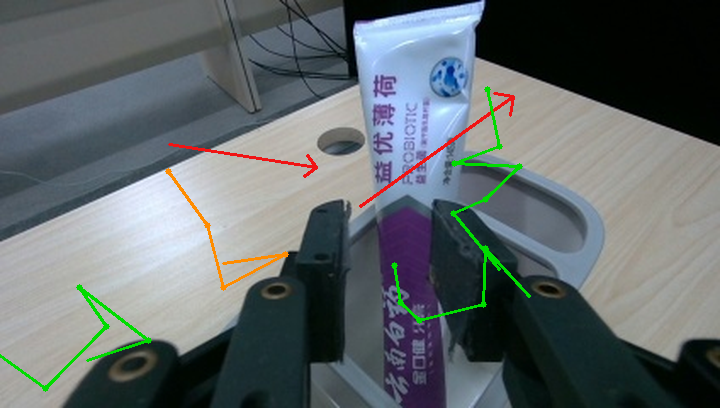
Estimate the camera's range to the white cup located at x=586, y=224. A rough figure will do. about 142mm
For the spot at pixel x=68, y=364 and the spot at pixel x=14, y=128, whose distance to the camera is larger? the spot at pixel x=14, y=128
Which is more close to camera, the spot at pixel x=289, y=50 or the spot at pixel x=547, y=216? the spot at pixel x=547, y=216
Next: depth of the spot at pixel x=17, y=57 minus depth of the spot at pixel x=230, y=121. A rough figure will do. about -542mm
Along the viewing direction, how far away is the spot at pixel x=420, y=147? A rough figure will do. about 128mm
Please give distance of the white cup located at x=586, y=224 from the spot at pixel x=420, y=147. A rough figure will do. about 74mm
